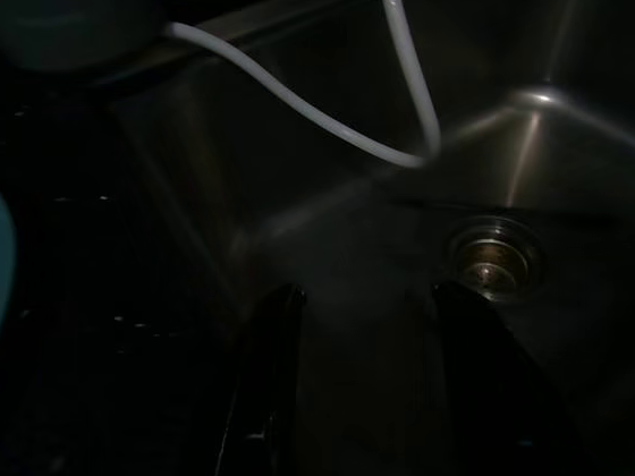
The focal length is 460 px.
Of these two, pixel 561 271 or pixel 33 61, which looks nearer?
pixel 33 61

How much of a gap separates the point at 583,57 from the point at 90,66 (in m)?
0.496

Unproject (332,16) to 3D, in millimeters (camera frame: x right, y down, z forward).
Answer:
(13, -194, 408)

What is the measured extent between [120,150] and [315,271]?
0.789 feet

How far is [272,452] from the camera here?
67 millimetres

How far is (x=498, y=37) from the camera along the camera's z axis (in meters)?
0.517

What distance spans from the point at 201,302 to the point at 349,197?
0.353 meters

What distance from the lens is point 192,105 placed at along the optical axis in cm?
36.6

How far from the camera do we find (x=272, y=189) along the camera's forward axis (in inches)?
18.28

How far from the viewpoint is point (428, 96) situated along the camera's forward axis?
1.014 feet

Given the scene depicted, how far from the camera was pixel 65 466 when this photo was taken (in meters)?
0.135

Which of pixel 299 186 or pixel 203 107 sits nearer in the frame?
pixel 203 107

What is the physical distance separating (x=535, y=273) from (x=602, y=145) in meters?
0.188

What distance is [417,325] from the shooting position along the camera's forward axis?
1.344ft

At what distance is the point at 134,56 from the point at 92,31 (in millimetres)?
38

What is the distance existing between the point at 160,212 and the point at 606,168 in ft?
1.566

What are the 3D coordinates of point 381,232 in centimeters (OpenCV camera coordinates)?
(6.7, -0.5, 48.3)

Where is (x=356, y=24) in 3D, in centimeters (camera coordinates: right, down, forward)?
(3.6, -19.4, 42.3)

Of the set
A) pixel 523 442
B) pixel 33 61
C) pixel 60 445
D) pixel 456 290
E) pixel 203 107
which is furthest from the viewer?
pixel 203 107

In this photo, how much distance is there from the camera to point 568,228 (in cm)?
46.1

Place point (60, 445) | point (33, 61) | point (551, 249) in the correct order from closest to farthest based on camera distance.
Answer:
point (60, 445), point (33, 61), point (551, 249)

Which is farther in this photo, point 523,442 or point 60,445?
point 60,445

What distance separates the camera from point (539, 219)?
0.474 m
